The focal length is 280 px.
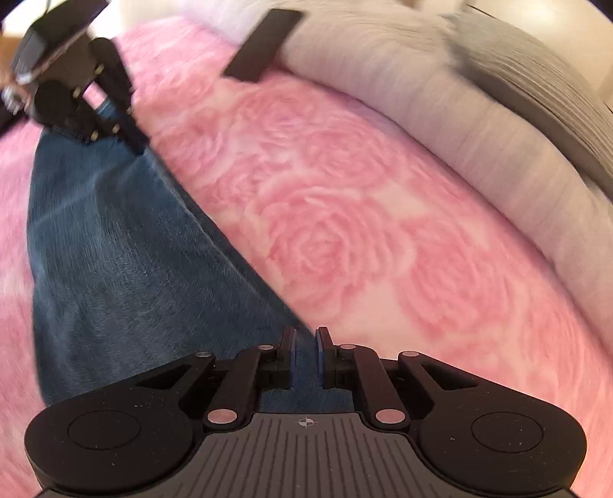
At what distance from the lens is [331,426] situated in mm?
55

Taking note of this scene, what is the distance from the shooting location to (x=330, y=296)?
204 mm

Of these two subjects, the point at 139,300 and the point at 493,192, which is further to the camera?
the point at 493,192

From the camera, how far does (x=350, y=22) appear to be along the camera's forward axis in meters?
0.30

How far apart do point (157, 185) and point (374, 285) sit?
8.06 inches

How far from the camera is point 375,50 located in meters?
0.28

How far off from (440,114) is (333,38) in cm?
18.6

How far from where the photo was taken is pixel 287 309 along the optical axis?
0.637ft

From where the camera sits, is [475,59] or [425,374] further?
[475,59]

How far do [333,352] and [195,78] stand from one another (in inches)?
17.05

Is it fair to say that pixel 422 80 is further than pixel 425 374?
Yes

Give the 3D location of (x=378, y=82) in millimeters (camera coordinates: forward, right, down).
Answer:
(292, 100, -227)

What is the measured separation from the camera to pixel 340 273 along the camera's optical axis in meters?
0.21

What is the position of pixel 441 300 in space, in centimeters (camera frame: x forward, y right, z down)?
(21.2, 11.7, 2.7)

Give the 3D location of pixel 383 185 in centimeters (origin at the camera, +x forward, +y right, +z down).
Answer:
(26.8, 8.5, -7.9)

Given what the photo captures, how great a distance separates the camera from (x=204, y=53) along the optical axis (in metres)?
0.41

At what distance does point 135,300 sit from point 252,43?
414 mm

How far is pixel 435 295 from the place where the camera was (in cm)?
21.4

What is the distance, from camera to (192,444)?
0.05m

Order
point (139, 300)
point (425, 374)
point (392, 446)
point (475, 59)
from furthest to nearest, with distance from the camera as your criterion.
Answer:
point (475, 59) > point (139, 300) > point (425, 374) > point (392, 446)

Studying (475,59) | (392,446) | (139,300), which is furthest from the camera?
(475,59)

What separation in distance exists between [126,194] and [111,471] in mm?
247

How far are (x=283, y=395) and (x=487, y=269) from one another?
0.725ft
